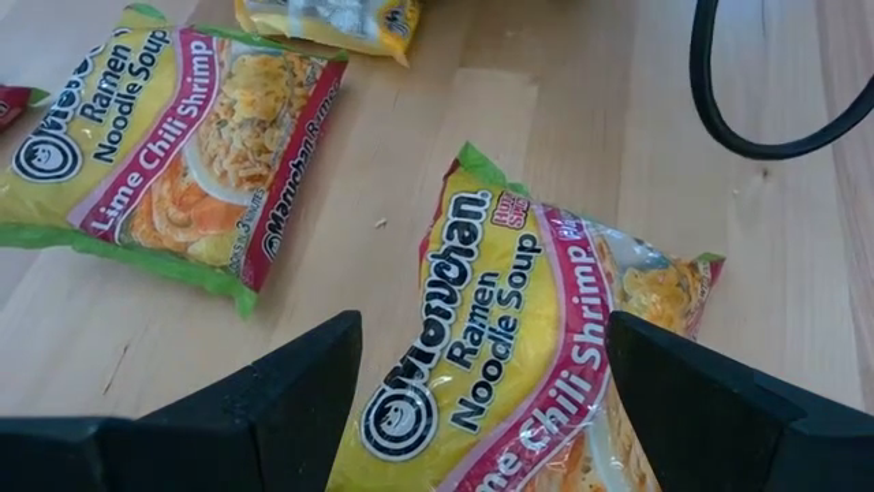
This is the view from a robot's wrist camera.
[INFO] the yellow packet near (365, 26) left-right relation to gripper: left
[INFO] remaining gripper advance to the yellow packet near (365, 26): 6.9 inches
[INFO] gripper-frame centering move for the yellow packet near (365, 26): left by 2.1 inches, then up by 3.5 inches
